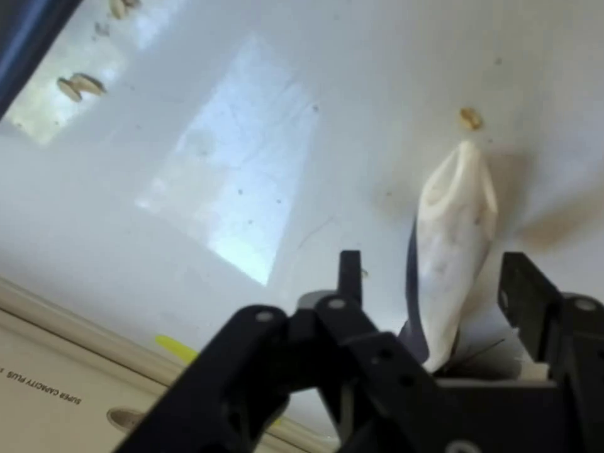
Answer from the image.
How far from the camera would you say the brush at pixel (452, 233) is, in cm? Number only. 14.6
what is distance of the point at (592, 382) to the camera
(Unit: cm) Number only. 8.2
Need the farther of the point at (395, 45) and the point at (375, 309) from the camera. point at (375, 309)
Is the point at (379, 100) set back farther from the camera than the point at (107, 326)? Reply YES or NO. NO
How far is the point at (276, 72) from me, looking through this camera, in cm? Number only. 13.7
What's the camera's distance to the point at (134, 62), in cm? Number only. 14.8
